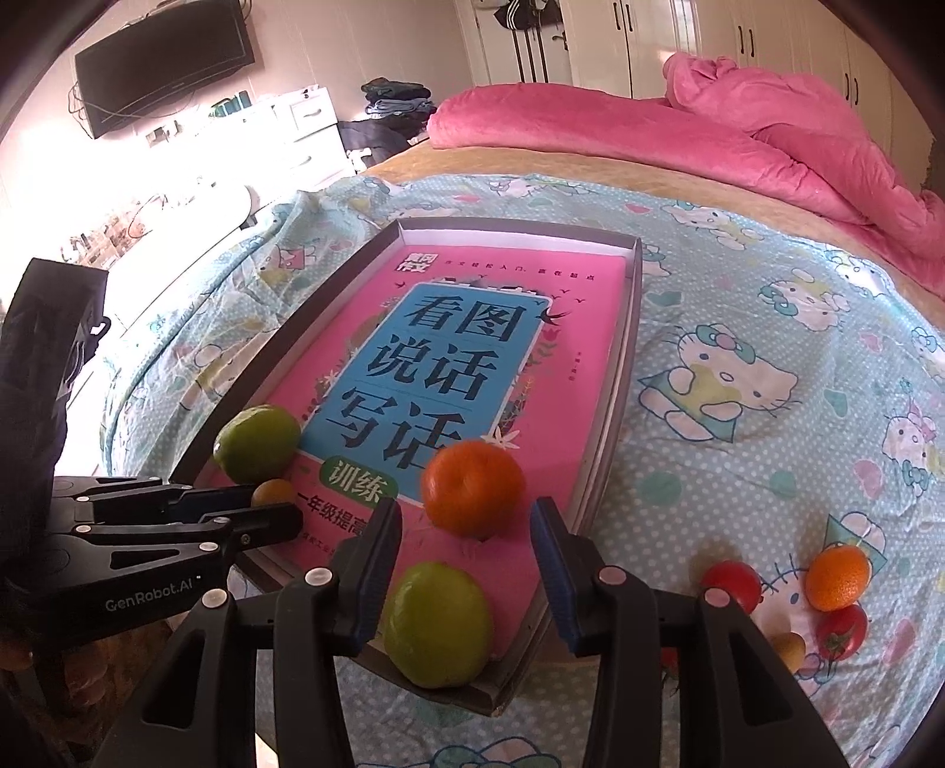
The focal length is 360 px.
### between the smaller green fruit and the orange which is further from camera
Answer in a sentence.
Given the smaller green fruit and the orange, the farther one from the lens is the orange.

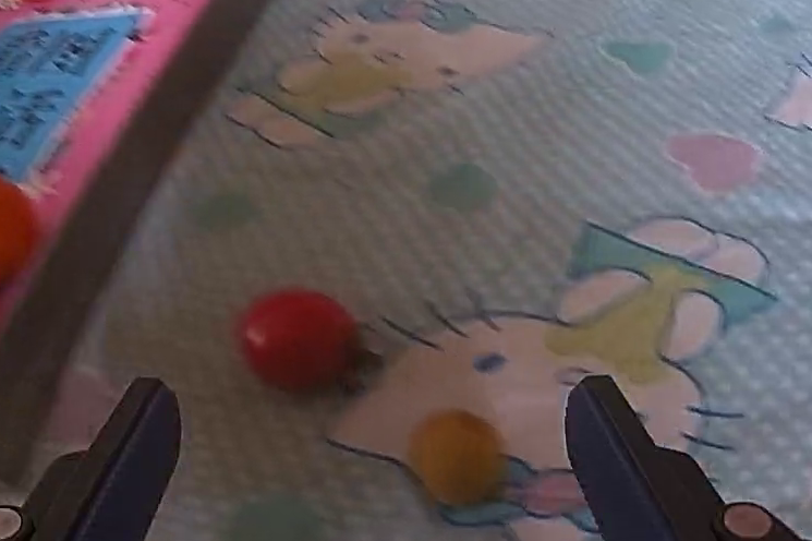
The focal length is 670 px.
### between the tray and the red tomato which is further from camera
Answer in a sentence.
Given the tray and the red tomato, the farther one from the lens is the tray.

